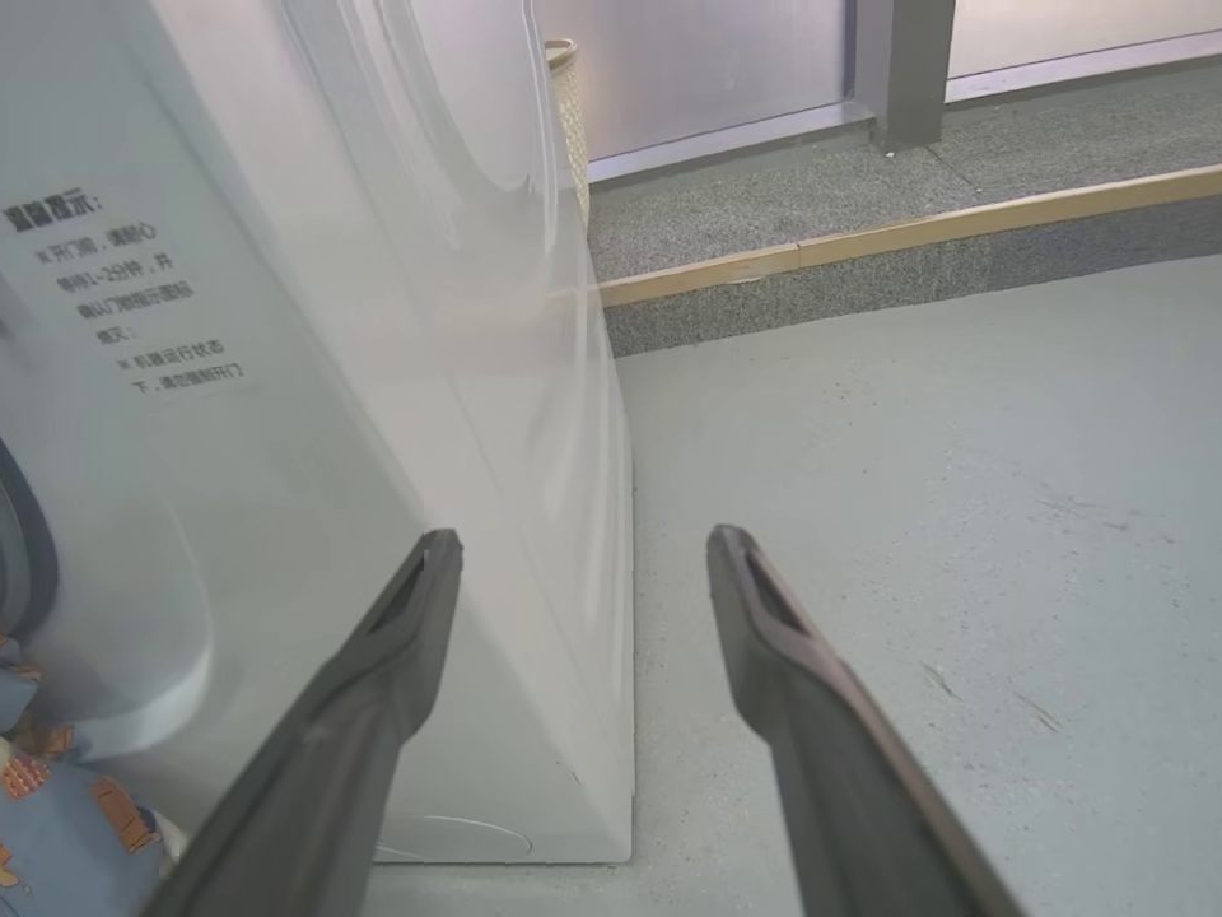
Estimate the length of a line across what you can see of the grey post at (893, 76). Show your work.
Actual size ≈ 11.8 cm
Edges: (852, 76), (947, 76)
Size in pixels = 947 − 852 = 95 px
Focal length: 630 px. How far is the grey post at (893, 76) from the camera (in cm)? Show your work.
Depth = focal length × actual size / size in pixels = 630 × 11.8 / 95 = 78.3 cm
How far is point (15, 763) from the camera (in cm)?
25.0
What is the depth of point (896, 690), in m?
0.445
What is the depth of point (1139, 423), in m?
0.549
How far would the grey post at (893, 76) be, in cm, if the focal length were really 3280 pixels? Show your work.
Depth = focal length × actual size / size in pixels = 3280 × 11.8 / 95 = 407.4 cm
